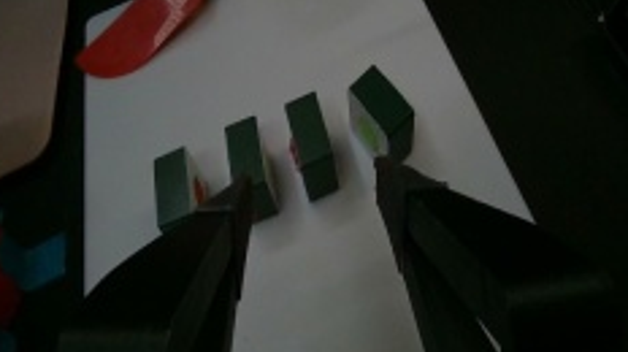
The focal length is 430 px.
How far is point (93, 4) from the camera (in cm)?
38.7
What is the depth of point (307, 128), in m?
0.253
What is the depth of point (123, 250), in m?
0.282
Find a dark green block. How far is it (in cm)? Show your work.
Position in the image: (312, 150)
Opposite edges: (292, 151), (329, 142)
Apparent span = √((329 − 292)² + (151 − 142)²) = 38 px
Physical span ≈ 2.2 cm
Distance from the camera = focal length × physical span ÷ apparent span = 430 × 2.2 ÷ 38 = 24.9 cm
